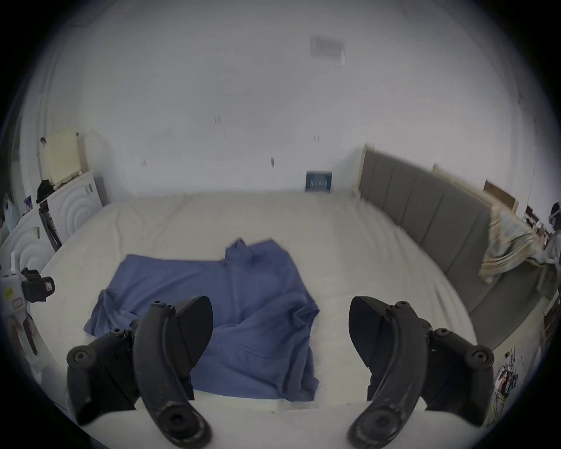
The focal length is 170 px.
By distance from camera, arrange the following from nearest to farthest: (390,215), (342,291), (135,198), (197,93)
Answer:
(342,291), (390,215), (197,93), (135,198)

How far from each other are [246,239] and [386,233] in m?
0.560

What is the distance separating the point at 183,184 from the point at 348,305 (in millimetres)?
1195

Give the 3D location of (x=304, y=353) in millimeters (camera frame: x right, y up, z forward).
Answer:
(48, -258, 266)

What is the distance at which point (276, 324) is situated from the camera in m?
0.330

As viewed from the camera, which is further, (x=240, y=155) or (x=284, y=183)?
(x=284, y=183)

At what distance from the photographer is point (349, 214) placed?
760mm

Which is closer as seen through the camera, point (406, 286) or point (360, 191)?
point (406, 286)

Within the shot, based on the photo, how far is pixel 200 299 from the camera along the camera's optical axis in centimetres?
9.4

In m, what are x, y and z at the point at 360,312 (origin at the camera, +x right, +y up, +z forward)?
(0.051, -0.056, 0.089)

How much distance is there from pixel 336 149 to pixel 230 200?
0.745 meters

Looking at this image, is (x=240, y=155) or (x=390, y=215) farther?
(x=240, y=155)

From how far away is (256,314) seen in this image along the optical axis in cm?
35.0

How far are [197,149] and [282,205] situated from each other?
67.6cm

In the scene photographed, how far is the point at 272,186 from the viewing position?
3.570ft

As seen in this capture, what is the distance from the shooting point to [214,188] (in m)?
1.070

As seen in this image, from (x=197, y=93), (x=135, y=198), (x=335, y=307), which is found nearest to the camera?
(x=335, y=307)

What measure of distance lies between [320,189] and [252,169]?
480 millimetres

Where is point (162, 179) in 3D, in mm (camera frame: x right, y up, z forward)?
(-872, 338, 996)

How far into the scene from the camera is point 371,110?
823 millimetres

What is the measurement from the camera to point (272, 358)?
10.43 inches

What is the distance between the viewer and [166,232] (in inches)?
23.87

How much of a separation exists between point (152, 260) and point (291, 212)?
2.036 ft
